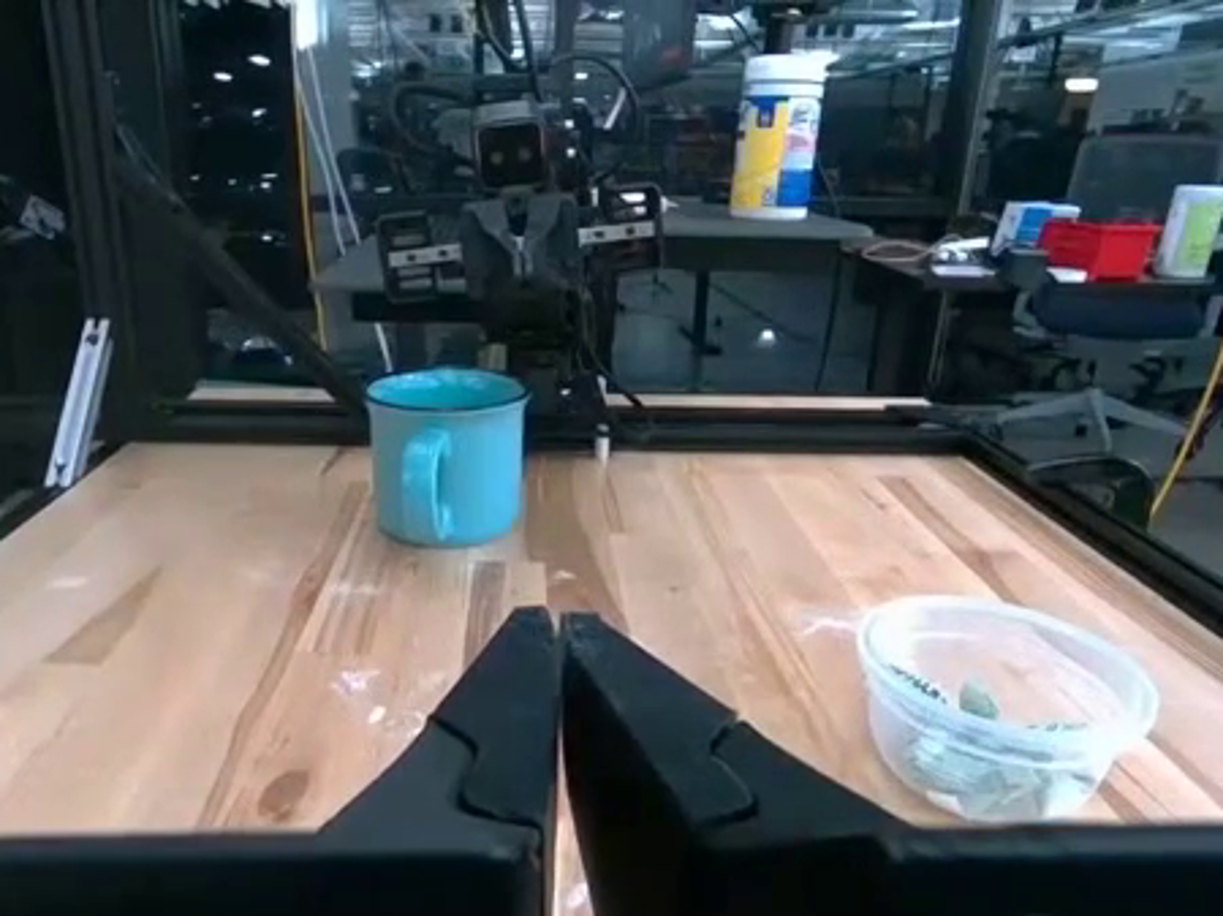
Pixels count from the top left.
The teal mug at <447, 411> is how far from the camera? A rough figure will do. 53 cm
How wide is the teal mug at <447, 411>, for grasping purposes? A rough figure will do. 9 cm
